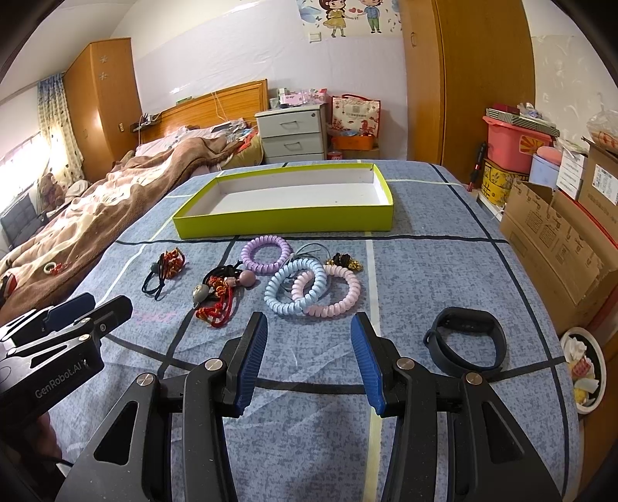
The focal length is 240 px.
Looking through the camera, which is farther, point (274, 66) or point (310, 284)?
point (274, 66)

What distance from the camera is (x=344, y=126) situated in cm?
146.6

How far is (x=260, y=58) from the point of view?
4.348ft

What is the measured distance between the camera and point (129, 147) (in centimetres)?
167.1

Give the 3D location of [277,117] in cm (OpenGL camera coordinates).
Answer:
(-17.4, 83.6, -121.9)

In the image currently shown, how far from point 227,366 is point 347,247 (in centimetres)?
18.5

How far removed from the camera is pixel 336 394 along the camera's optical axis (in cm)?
12.8

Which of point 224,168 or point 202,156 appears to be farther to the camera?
point 224,168

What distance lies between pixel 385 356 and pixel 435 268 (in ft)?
0.502

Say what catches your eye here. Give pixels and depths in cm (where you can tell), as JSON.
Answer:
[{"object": "shallow lime-green box", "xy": [286, 221], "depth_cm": 26.0}, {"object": "bell", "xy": [216, 295], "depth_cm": 20.3}, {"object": "black wristband", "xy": [467, 343], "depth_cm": 13.8}, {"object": "pink bin", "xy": [513, 142]}]

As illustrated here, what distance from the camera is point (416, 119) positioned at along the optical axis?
119.0cm

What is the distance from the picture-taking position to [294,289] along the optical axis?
0.192 meters

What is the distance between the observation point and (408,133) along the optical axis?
1.496 metres

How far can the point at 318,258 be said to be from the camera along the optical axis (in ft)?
0.753

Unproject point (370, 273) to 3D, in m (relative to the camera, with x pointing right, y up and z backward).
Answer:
(0.057, -0.012, -0.210)

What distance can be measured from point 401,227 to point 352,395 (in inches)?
7.73

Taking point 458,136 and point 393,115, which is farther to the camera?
point 393,115

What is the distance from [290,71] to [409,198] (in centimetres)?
173.1
